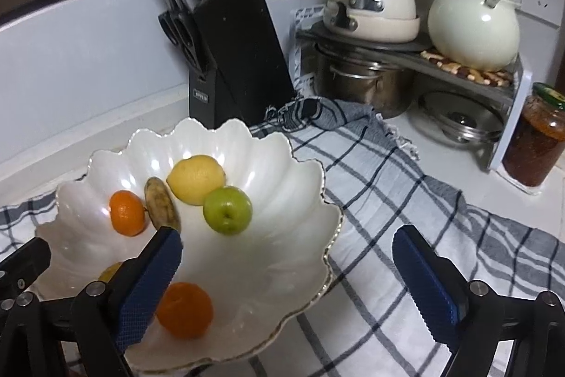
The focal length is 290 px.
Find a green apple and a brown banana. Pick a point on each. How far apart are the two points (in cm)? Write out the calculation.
Green apple: at (228, 210), depth ≈ 25.8 cm
Brown banana: at (162, 200), depth ≈ 28.0 cm
Gap in the image plane ≈ 7.7 cm
Depth gap = 28.0 − 25.8 = 2.2 cm
Distance = √(gap in the image plane² + depth gap²) = √(7.7² + 2.2²) = 8.0 cm
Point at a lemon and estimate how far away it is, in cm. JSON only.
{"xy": [195, 179], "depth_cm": 28.6}
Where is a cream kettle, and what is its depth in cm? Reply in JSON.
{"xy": [474, 28], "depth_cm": 31.5}
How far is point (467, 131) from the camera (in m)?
0.364
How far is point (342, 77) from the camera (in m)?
0.454
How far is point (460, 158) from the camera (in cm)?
39.8
